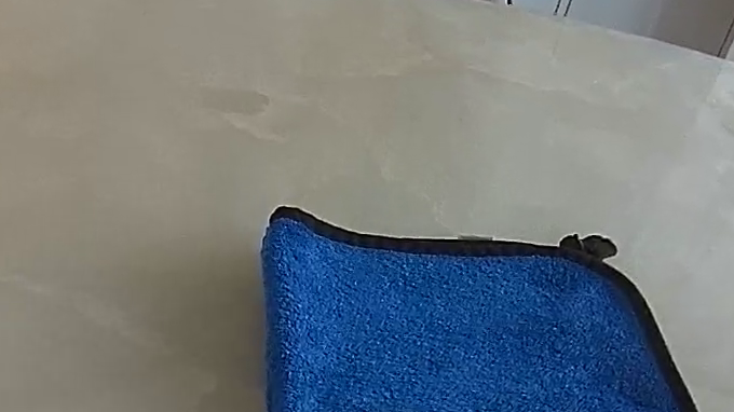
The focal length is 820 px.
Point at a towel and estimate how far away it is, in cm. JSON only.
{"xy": [416, 357], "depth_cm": 35.9}
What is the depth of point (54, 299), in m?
0.404
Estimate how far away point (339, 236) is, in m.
0.399
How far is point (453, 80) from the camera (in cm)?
63.8
